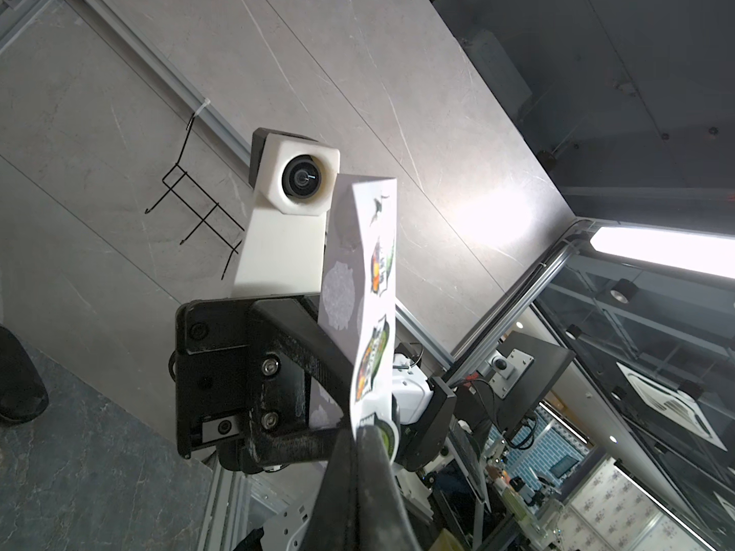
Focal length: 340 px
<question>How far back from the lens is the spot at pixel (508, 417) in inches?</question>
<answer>29.1</answer>
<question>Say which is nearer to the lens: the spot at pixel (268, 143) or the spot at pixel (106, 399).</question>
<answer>spot at pixel (268, 143)</answer>
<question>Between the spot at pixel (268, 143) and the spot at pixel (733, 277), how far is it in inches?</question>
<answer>28.3</answer>
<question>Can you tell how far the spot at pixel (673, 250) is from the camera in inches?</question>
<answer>24.4</answer>
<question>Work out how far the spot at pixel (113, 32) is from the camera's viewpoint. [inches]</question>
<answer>21.8</answer>
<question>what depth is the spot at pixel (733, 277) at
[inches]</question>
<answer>21.2</answer>
